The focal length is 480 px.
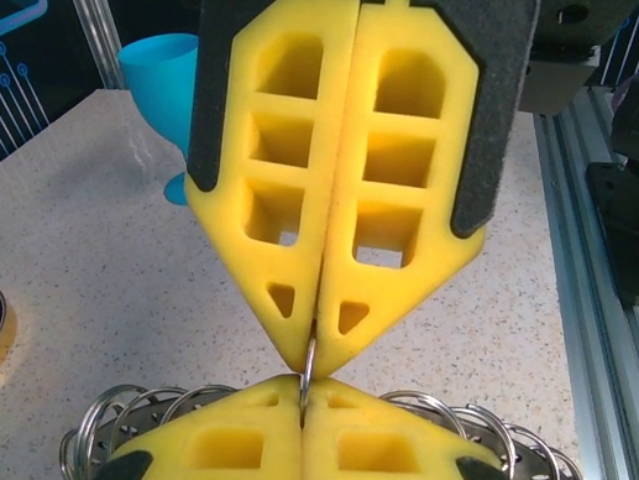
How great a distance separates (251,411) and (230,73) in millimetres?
55

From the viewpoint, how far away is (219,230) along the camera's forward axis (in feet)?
0.271

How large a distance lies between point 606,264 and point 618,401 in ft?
0.448

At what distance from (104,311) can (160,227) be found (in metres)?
0.118

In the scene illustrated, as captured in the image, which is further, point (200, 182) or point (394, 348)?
point (394, 348)

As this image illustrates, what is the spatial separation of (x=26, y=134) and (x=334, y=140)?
30.68 inches

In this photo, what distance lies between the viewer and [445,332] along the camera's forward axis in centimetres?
38.8

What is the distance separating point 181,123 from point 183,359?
0.237m

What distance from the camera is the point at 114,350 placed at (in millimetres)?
394

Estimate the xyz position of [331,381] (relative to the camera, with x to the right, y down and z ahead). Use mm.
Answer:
(2, 25, 87)

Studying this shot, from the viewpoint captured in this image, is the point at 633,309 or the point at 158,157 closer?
the point at 633,309

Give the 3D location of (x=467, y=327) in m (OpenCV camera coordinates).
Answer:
(0.117, 0.069, 0.389)

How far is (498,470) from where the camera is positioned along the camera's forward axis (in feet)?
0.205

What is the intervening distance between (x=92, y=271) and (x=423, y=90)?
1.513 feet

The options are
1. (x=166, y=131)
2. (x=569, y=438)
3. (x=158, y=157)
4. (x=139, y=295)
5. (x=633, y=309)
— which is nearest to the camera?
(x=569, y=438)

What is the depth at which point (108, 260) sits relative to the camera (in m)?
0.480

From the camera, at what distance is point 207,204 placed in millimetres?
82

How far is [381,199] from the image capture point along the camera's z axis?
7.8cm

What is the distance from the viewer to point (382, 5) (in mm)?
74

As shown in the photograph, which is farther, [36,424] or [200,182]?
[36,424]

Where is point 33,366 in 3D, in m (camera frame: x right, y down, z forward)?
(-0.237, 0.105, 0.387)

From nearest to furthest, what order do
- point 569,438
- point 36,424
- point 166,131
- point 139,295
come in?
1. point 569,438
2. point 36,424
3. point 139,295
4. point 166,131

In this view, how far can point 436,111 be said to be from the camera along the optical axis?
0.081 meters
